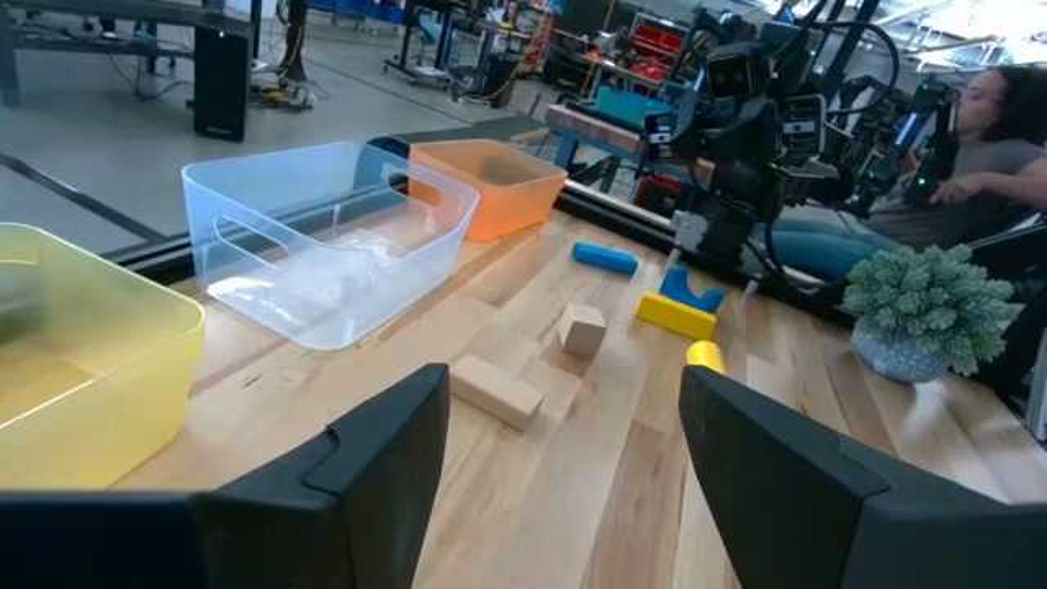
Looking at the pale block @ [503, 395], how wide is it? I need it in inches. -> I'd put it at 1 in.
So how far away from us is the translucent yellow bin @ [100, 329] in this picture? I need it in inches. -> 10 in, roughly.
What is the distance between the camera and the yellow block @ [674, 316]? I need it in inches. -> It's roughly 21 in from the lens.
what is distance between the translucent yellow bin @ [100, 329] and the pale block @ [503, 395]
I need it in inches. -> That's roughly 9 in.
